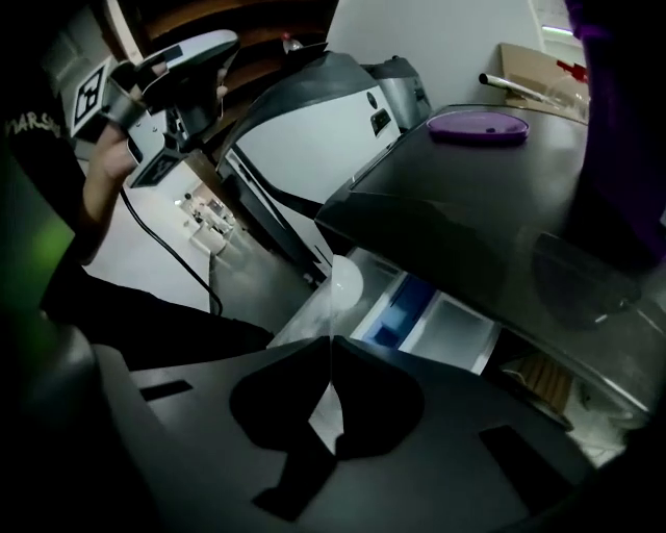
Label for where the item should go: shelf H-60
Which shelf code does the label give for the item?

The label gives shelf H-60.

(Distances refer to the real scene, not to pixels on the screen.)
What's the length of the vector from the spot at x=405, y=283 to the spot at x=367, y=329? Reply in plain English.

Best guess: 5 centimetres.

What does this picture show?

A gripper camera looks at a pulled-out white and blue drawer-like compartment under a dark glossy surface with a purple oval object on top, while a person on the left holds up a device with a black-and-white square marker.

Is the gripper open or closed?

It looks closed.

